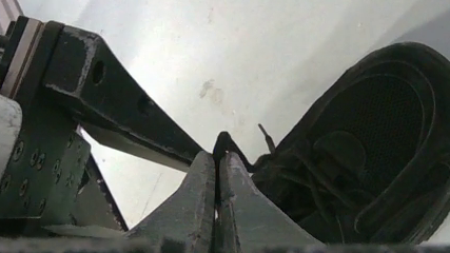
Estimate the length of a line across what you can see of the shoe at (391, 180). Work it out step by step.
Actual span ~ 10.8 cm
Edge pixels: (330, 87), (428, 236)
Apparent span = sqrt((428 - 330)**2 + (236 - 87)**2) = 178 px
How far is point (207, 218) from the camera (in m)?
0.090
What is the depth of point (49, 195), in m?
0.172
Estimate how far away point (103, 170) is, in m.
0.479
